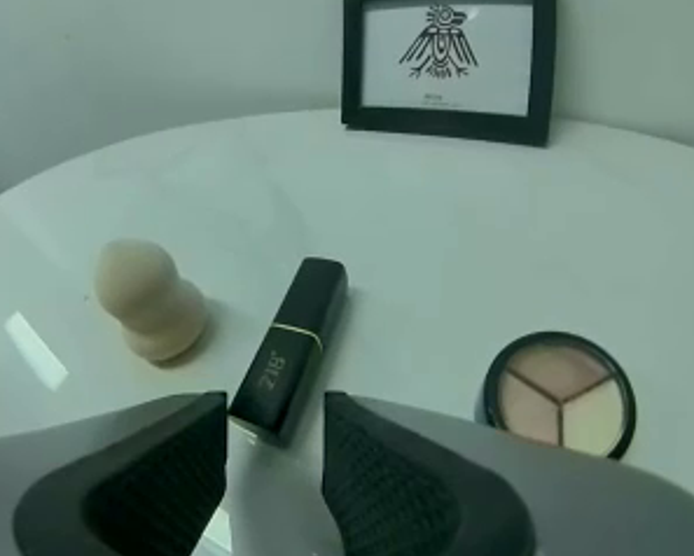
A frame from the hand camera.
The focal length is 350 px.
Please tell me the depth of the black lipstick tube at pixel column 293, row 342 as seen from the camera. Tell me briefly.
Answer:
Estimated at 12.6cm.
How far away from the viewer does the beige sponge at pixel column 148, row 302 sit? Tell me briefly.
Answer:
12.3cm, roughly.
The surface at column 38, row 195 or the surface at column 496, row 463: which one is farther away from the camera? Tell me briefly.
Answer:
That would be the surface at column 38, row 195.
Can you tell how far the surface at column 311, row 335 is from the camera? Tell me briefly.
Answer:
About 12.9cm.
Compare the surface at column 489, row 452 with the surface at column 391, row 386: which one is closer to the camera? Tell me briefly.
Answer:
The surface at column 489, row 452, it seems.
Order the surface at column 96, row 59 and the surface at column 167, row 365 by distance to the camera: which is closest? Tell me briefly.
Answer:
Going with the surface at column 167, row 365.
